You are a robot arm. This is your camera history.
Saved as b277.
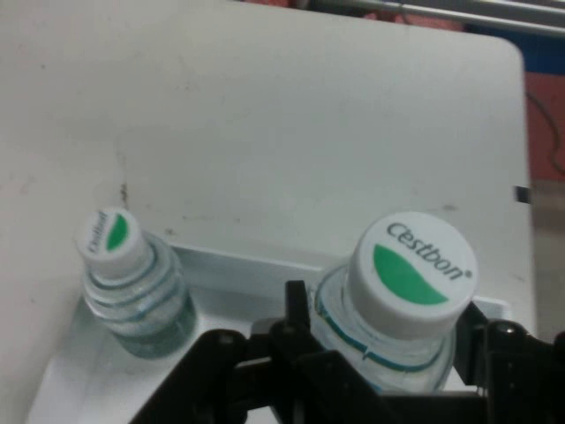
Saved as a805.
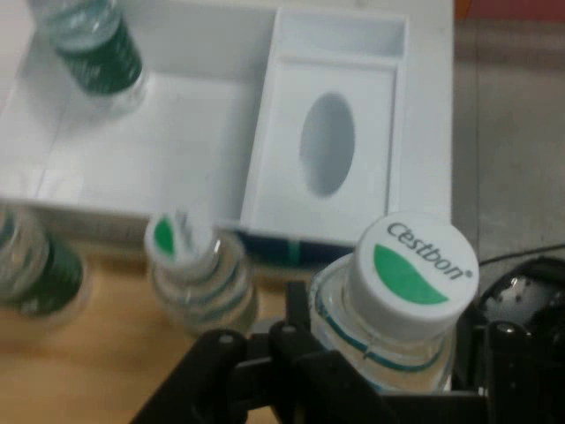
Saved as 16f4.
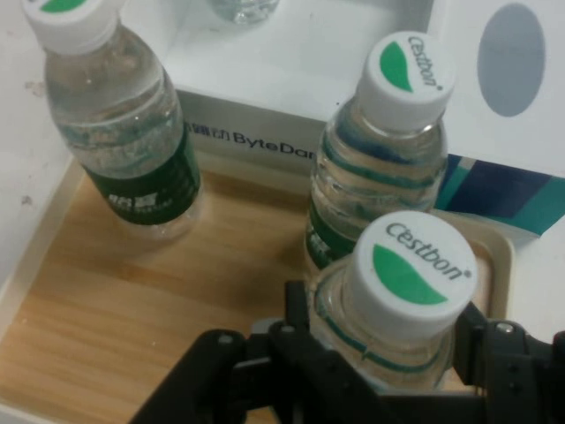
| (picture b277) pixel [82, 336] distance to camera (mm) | 381 |
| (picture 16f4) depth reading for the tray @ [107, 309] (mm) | 343 |
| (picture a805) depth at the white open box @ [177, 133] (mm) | 479 |
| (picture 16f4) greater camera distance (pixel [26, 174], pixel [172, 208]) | pixel [26, 174] |
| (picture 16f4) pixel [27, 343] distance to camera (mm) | 335 |
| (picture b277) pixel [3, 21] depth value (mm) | 601 |
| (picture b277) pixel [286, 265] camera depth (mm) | 395 |
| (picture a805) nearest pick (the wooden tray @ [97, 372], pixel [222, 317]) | pixel [222, 317] |
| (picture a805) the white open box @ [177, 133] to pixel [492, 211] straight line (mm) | 790 |
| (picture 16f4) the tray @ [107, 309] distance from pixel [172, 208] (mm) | 84 |
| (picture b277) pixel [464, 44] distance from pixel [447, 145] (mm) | 146 |
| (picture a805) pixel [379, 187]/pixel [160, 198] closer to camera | pixel [379, 187] |
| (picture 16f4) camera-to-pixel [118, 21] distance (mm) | 216 |
